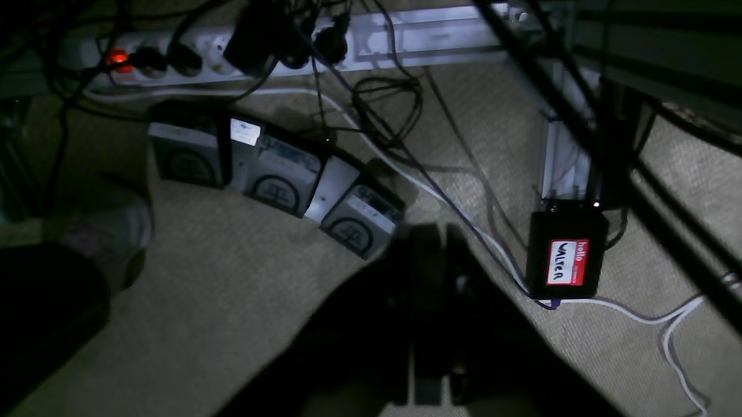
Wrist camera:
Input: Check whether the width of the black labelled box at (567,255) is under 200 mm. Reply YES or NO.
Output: YES.
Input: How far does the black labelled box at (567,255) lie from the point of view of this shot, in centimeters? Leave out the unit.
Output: 59.1
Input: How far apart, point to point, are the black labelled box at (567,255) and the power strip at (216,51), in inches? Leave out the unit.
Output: 19.7
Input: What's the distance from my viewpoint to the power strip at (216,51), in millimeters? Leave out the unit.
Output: 461
